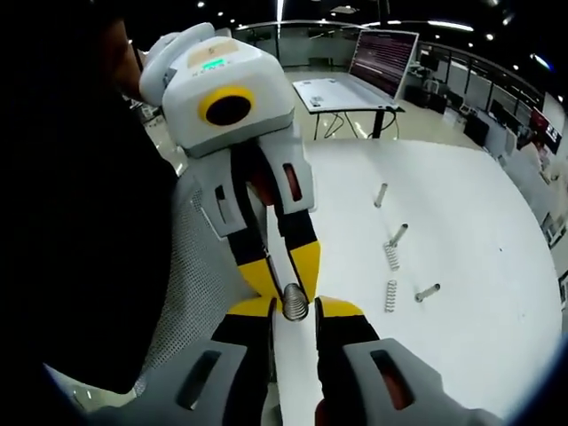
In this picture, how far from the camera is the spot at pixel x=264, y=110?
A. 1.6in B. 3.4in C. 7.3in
B
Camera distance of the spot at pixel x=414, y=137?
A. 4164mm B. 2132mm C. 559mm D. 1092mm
B
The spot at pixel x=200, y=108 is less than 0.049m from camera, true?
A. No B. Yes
A
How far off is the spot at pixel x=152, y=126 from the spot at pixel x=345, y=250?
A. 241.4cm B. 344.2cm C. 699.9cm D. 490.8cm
D
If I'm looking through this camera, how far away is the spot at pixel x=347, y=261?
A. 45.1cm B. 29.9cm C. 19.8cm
B
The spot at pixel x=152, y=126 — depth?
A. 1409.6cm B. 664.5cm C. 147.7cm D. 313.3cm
D
